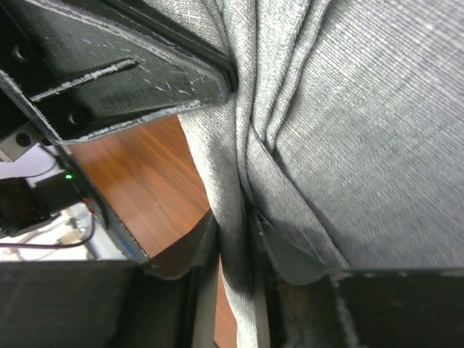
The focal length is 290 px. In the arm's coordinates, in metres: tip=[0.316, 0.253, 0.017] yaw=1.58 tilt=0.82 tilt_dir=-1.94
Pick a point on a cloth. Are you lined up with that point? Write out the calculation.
Cloth: pixel (337, 138)
Going straight down, the gripper lands at: (248, 204)
Gap right in the picture ≈ 0.043 m
Gap up in the picture ≈ 0.056 m
Picture right, in the arm's axes = (cos(yaw), sin(yaw)) = (cos(1.58), sin(1.58)) = (-0.009, 1.000)
Picture up, in the arm's axes = (-sin(yaw), cos(yaw)) = (-1.000, -0.009)
Move = gap right × picture right + gap up × picture up = 0.043 × (-0.009, 1.000) + 0.056 × (-1.000, -0.009) = (-0.056, 0.042) m
Target = tip + move = (0.316, 0.253) + (-0.056, 0.042) = (0.260, 0.295) m
Length of the move = √((-0.056)² + 0.042²) = 0.070 m
Lined up (within 0.02 m)? 0.070 ≥ 0.02, so no
